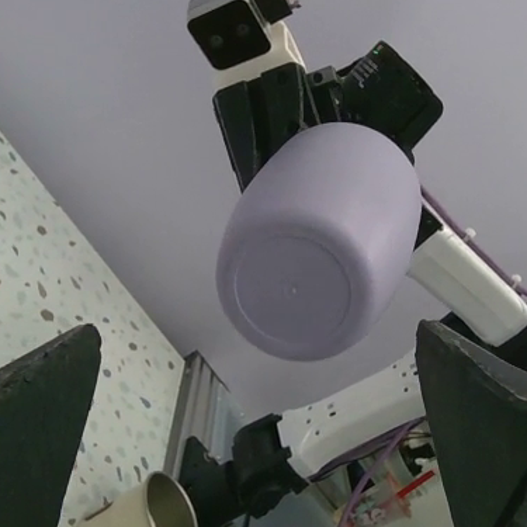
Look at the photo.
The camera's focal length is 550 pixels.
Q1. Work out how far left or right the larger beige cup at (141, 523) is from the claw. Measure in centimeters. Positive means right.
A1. -11.2

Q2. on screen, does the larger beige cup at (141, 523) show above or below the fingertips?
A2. below

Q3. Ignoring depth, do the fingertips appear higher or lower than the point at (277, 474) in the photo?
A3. higher

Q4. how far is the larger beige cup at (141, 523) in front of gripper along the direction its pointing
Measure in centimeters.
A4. 4.3

